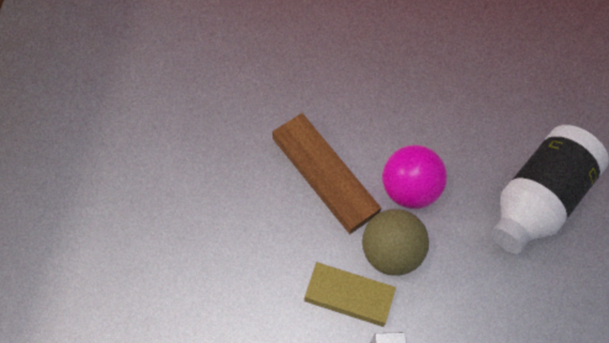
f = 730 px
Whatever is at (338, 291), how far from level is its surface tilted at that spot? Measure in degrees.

0°

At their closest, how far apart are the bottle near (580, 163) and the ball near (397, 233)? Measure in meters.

0.06 m

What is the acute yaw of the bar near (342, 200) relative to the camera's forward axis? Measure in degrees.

40°

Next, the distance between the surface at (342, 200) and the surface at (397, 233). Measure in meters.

0.07 m

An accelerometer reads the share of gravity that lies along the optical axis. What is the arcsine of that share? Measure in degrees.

64°

